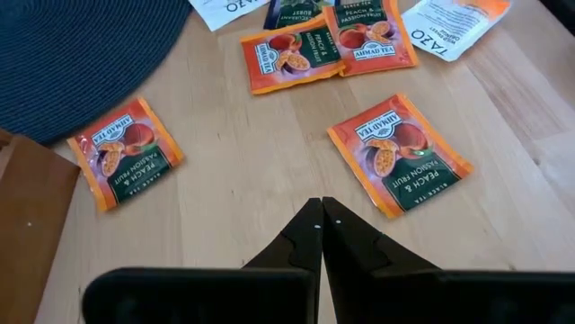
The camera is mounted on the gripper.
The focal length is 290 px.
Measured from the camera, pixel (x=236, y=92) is 233mm away.
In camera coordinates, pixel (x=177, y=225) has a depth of 190mm.
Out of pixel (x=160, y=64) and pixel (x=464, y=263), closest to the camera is pixel (x=464, y=263).
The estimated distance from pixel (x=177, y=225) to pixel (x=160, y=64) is 148mm.
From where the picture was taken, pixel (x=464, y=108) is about 209mm away.
